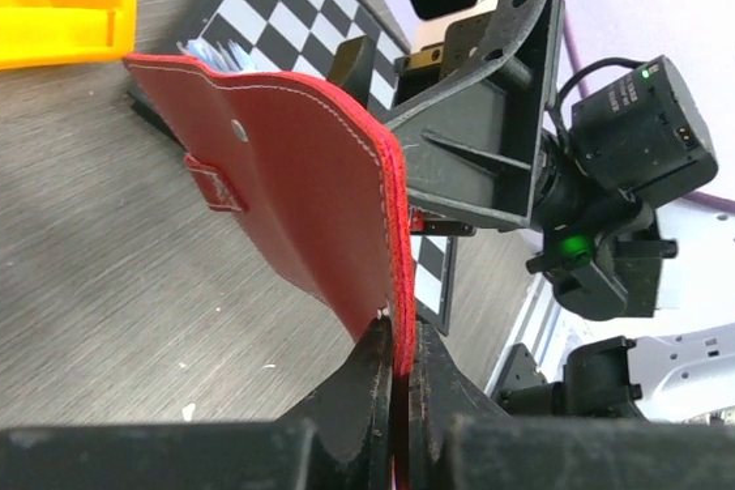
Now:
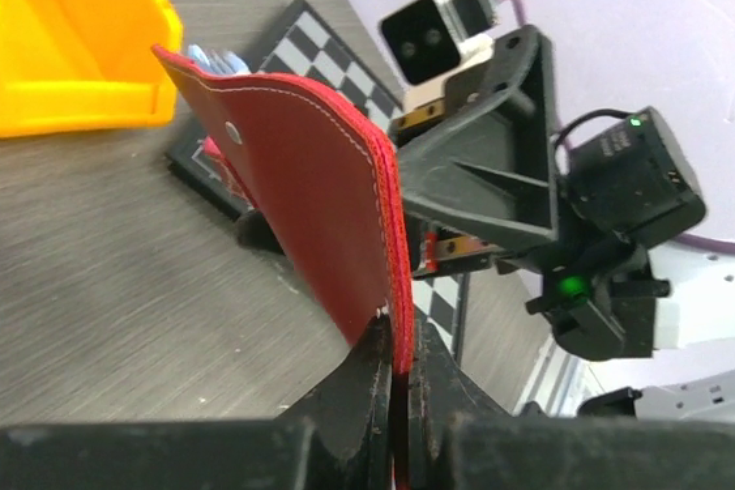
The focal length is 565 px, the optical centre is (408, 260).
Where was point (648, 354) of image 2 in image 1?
[649, 314]
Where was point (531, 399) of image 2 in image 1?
[519, 340]
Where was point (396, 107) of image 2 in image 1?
[383, 32]
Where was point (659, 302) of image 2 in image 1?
[665, 263]
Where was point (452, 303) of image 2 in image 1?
[441, 247]
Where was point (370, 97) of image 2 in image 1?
[353, 20]
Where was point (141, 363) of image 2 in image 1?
[114, 330]
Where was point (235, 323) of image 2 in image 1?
[214, 279]
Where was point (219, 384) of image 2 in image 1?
[200, 347]
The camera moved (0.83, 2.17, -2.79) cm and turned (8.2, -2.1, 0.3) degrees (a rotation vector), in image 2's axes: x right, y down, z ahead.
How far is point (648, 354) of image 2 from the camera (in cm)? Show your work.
Same point in image 1: (649, 314)
Lens distortion: small
With the camera's turn undone = (649, 314) rotated by (-8.2, 2.1, -0.3) degrees = (681, 398)
Parallax in y = 398 − 354 = 44 px
Pixels from centre = 398 − 260 = 138 px
Depth = (focal length × move down − pixels from centre × move ahead) / parallax = (565 × 2.17 − 138 × (-2.79)) / 44 = (1226.05 − (-385.02)) / 44 = 1611.07 / 44 = 36.6 cm
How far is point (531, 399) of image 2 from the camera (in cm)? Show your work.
Same point in image 1: (519, 340)
Lens distortion: small
With the camera's turn undone = (519, 340) rotated by (-8.2, 2.1, -0.3) degrees = (545, 425)
Parallax in y = 425 − 399 = 26 px
Pixels from centre = 425 − 260 = 165 px
Depth = (focal length × move down − pixels from centre × move ahead) / parallax = (565 × 2.17 − 165 × (-2.79)) / 26 = (1226.05 − (-460.35)) / 26 = 1686.4 / 26 = 64.9 cm
